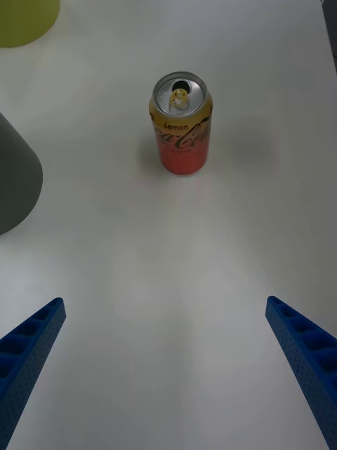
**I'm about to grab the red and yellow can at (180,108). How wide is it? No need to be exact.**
6 cm

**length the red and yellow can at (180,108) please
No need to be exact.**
12 cm

